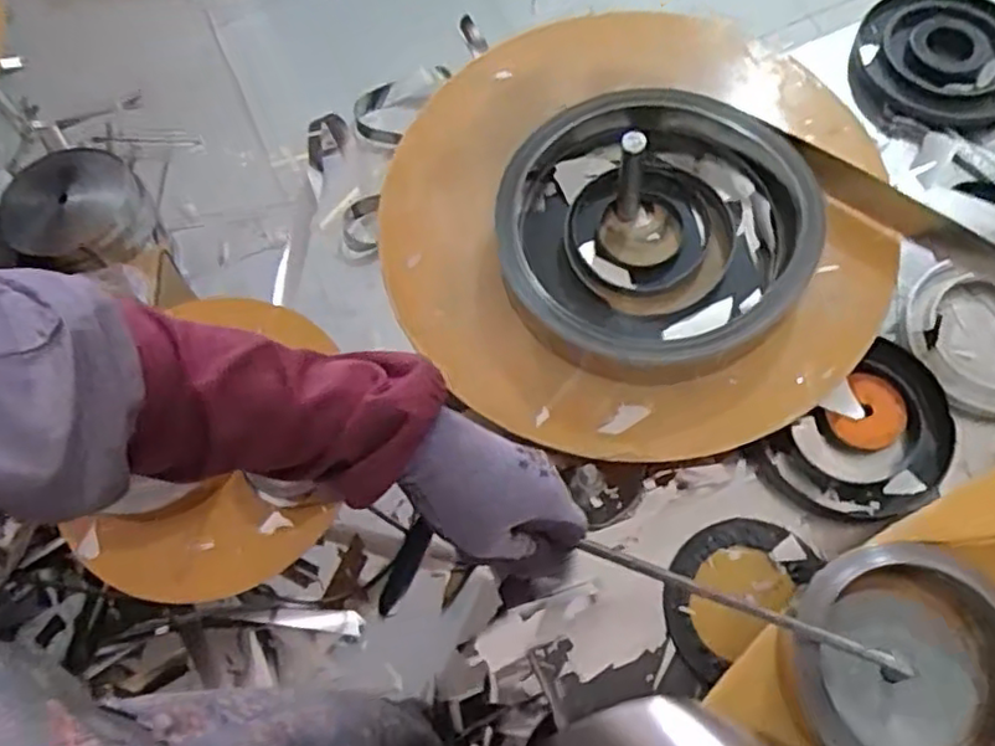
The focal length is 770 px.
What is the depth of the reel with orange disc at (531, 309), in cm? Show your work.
Edge pixels: (379, 243), (900, 243)
Actual size ≈ 40.0 cm
Size in the image = 900 − 379 = 521 px
Depth = focal length × actual size / size in the image = 770 × 40.0 / 521 = 59.1 cm
